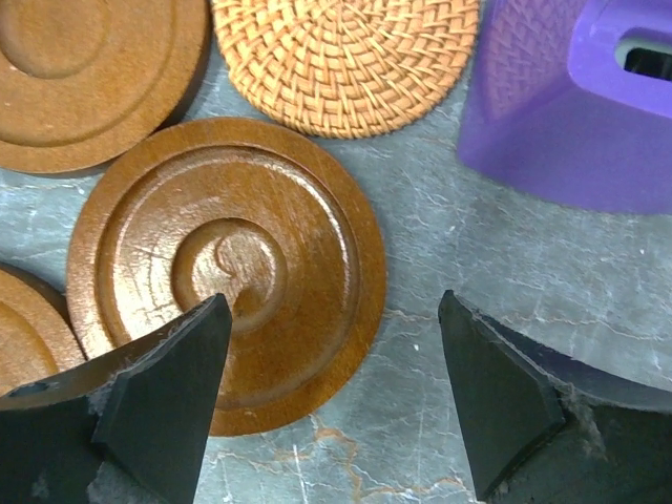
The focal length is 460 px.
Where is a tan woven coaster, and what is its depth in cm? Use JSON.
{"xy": [345, 65], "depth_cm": 16.3}
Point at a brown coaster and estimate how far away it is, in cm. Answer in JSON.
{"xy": [228, 210], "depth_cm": 16.0}
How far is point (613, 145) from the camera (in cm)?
12.2
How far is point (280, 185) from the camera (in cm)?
16.0
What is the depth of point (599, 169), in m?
0.14
